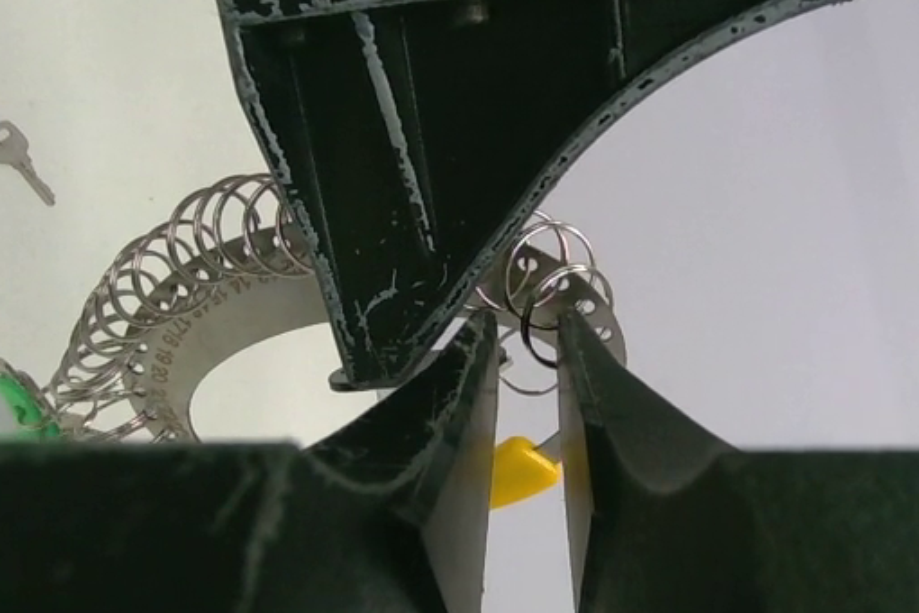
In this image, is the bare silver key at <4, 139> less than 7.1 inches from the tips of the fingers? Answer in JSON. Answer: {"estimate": false}
